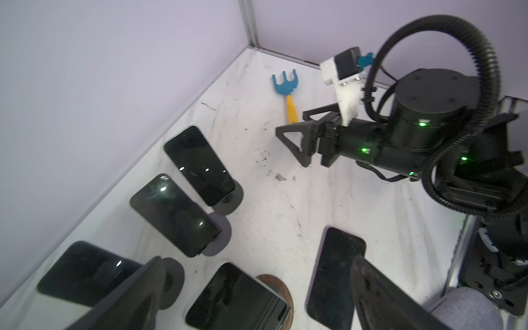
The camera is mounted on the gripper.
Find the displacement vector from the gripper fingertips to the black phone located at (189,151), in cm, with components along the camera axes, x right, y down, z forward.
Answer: (-12.8, -6.9, 24.1)
